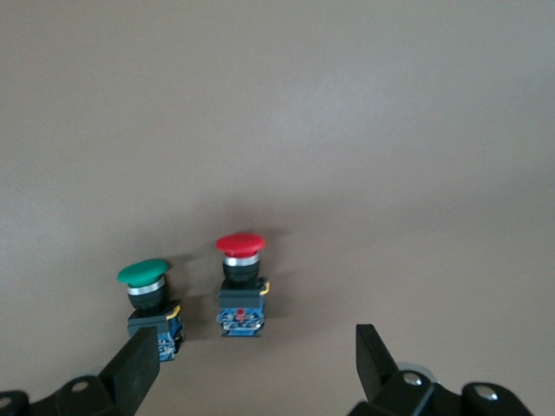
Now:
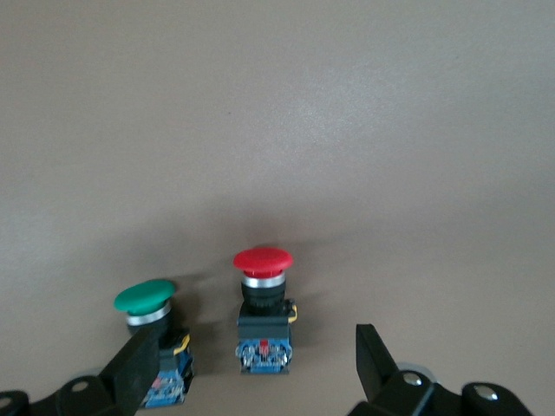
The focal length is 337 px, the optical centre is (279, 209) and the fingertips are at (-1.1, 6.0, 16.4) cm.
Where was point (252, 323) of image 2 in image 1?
[231, 295]
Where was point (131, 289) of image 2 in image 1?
[131, 267]
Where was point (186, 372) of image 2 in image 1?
[176, 336]
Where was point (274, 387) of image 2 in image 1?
[249, 347]
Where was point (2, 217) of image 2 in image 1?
[23, 205]
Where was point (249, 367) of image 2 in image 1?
[228, 331]
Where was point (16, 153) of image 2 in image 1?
[35, 151]
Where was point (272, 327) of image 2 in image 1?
[247, 298]
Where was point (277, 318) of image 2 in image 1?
[252, 291]
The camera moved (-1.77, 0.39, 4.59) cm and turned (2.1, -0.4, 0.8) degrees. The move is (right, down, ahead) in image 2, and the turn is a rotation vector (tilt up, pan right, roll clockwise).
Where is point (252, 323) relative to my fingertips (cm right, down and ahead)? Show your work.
In image 1: (231, 295)
Lens distortion: small
With the camera's turn undone = (231, 295) rotated by (-2.1, 0.4, -0.8) degrees = (234, 309)
Shift in x = 234 - 252 = -18 px
Pixels from centre = 234 - 279 = -45 px
Depth = (focal length · move right - pixels from centre · move ahead) / shift = (337 · (-1.77) - (-45) · 4.59) / (-18) = (-596.49 - (-206.55)) / (-18) = -389.94 / (-18) = 21.7 cm
Right of the camera = (x - centre x) · depth / focal length = (252 - 279) · 21.7 / 337 = -1.7 cm
Down from the camera = (y - centre y) · depth / focal length = (323 - 209) · 21.7 / 337 = 7.3 cm
Offset = (right, down, depth) - fingertips = (-1.7, 7.3, 21.7) - (-1.1, 6.0, 16.4) = (-0.6, 1.3, 5.3) cm
Would the fingertips close on that exact spot? no
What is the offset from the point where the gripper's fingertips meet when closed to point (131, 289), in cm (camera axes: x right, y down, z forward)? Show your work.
In image 1: (131, 267)
Lens distortion: small
With the camera's turn undone = (131, 267) rotated by (-2.1, 0.4, -0.8) degrees = (134, 282)
Shift in y = 282 - 289 = -7 px, too small to triangulate
Depth ≈ 23.0 cm
Right of the camera = (x - centre x) · depth / focal length = (131 - 279) · 23.0 / 337 = -10.1 cm
Down from the camera = (y - centre y) · depth / focal length = (289 - 209) · 23.0 / 337 = 5.5 cm
Offset = (right, down, depth) - fingertips = (-10.1, 5.5, 23.0) - (-1.1, 6.0, 16.4) = (-9.0, -0.5, 6.6) cm
Would the fingertips close on that exact spot? no
